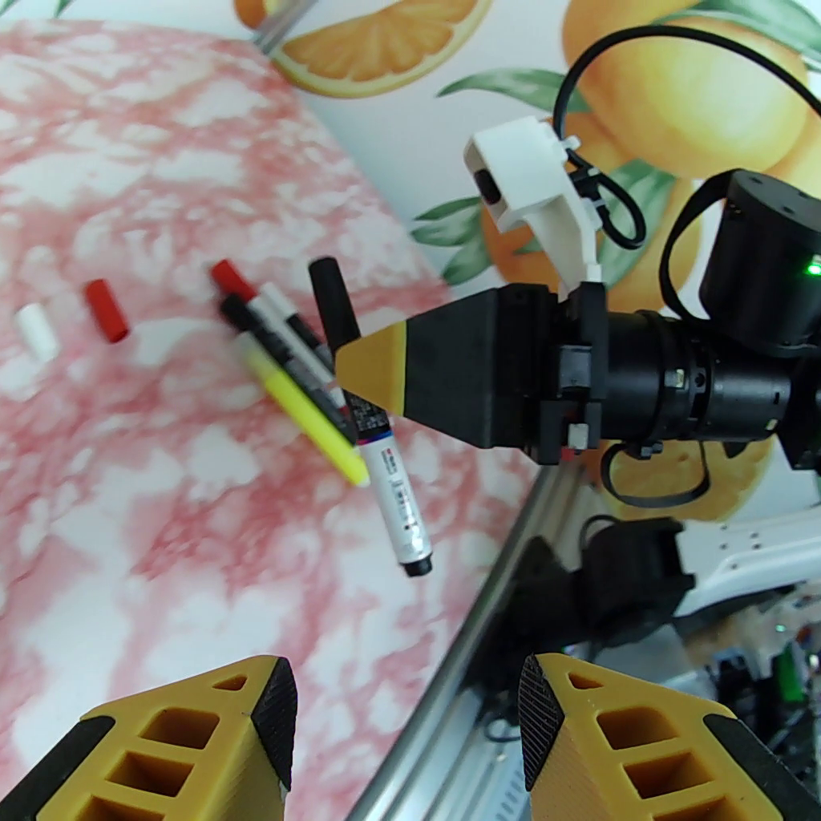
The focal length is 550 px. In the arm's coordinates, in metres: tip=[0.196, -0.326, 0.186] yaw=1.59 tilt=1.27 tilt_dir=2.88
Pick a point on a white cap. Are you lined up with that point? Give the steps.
White cap: pixel (37, 333)
Going straight down, the gripper lands at: (114, 703)
Gap right in the picture ≈ -0.096 m
Gap up in the picture ≈ 0.162 m
Picture right, in the arm's axes = (cos(yaw), sin(yaw)) = (cos(1.59), sin(1.59)) = (-0.019, 1.000)
Picture up, in the arm's axes = (-sin(yaw), cos(yaw)) = (-1.000, -0.019)
Move = gap right · picture right + gap up · picture up = -0.096 · (-0.019, 1.000) + 0.162 · (-1.000, -0.019) = (-0.160, -0.099) m
Target = tip + move = (0.196, -0.326) + (-0.160, -0.099) = (0.036, -0.425) m
Length of the move = √((-0.160)² + (-0.099)²) = 0.188 m
Lined up (within 0.02 m)? 0.188 ≥ 0.02, so no
